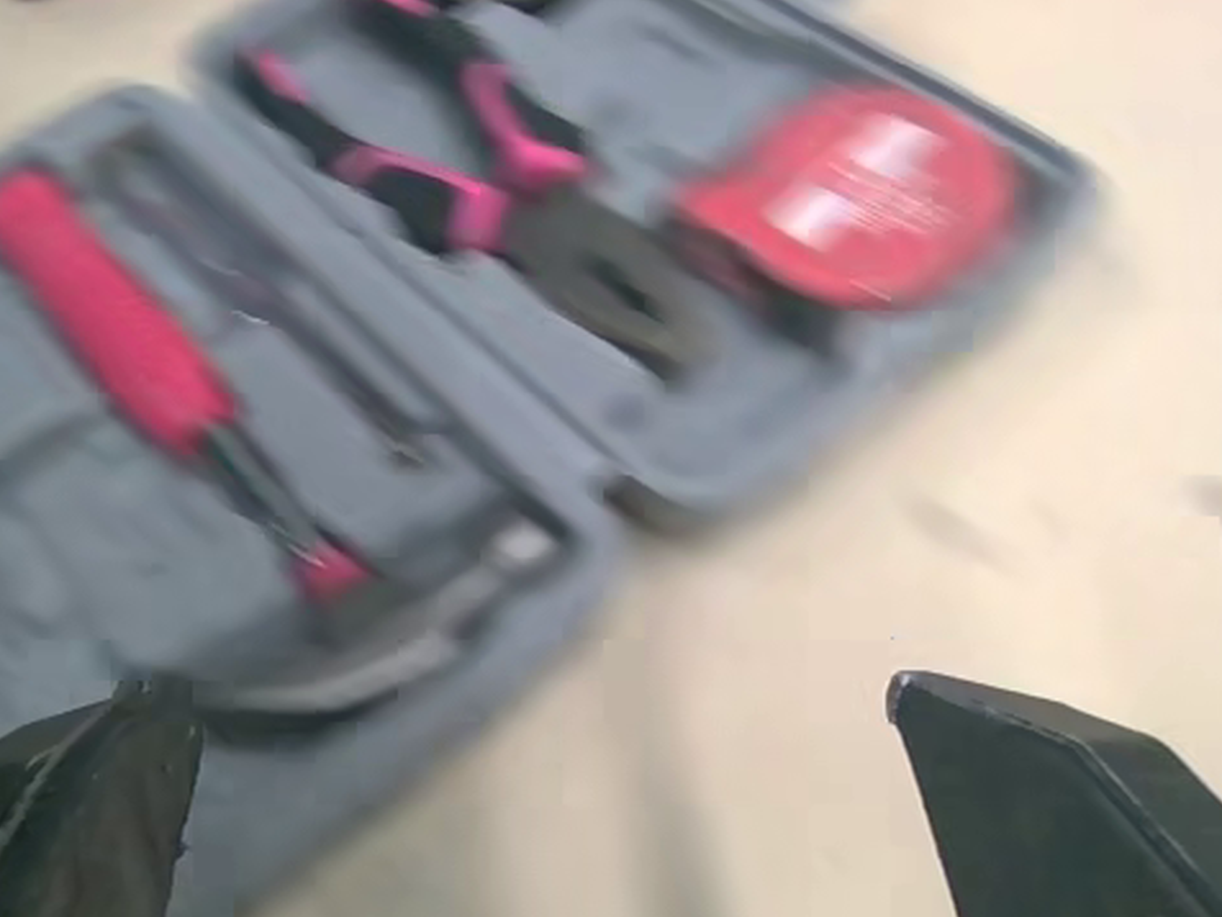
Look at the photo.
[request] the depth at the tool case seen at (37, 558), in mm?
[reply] about 211 millimetres
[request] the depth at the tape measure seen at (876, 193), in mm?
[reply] about 214 millimetres
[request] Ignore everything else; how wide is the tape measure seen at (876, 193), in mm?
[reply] about 62 millimetres
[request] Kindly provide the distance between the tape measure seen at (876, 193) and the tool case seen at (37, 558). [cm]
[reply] about 19.4 centimetres
